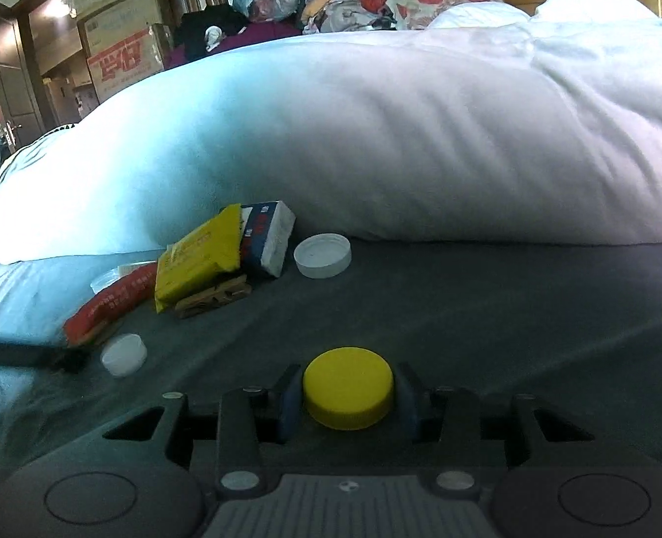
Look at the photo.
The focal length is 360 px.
i need the depth for the blue-and-white tissue pack at (267, 235)
26.7 centimeters.
Distance of the yellow cap at (348, 387) relative to the blue-and-white tissue pack at (267, 235)?
16.8 centimeters.
Is the big white duvet at (395, 139) less than 13 centimeters away from where the picture was taken? Return a boolean.
False
camera to the dark grey bed sheet at (517, 336) distance pls
18.6 centimeters.
In terms of distance from the camera, does the spot at pixel (269, 163) exceed the spot at pixel (433, 2)? Return a boolean.
False
What's the depth of the yellow cap at (348, 387) in this frame?
12.0 centimeters.
